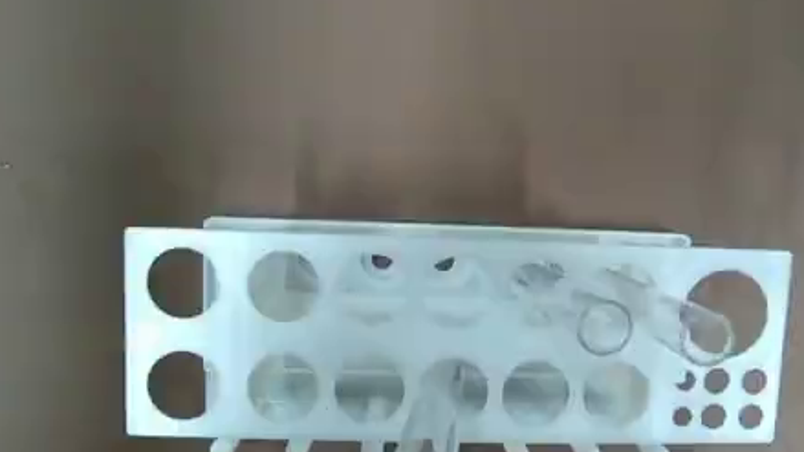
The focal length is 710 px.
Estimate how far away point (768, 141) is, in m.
0.333
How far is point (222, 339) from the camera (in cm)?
22.9
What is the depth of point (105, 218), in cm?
31.4
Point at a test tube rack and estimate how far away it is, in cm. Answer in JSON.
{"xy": [220, 337], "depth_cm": 22.9}
